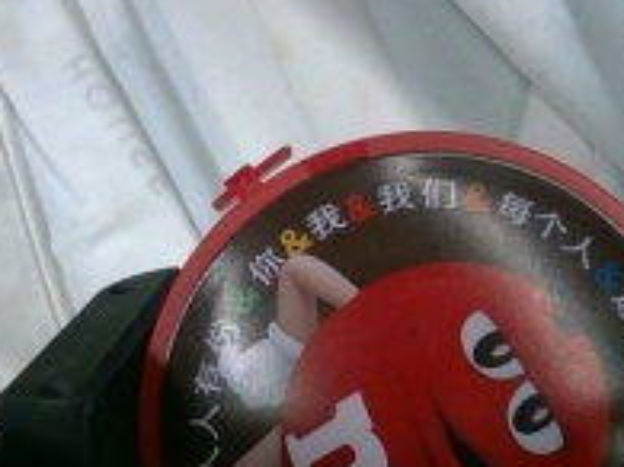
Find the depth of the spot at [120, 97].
roughly 23.2 cm
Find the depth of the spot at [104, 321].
roughly 8.1 cm
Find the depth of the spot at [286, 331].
roughly 7.4 cm
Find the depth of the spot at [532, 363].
roughly 7.2 cm
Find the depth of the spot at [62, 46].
roughly 23.0 cm
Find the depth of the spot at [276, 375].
roughly 7.4 cm
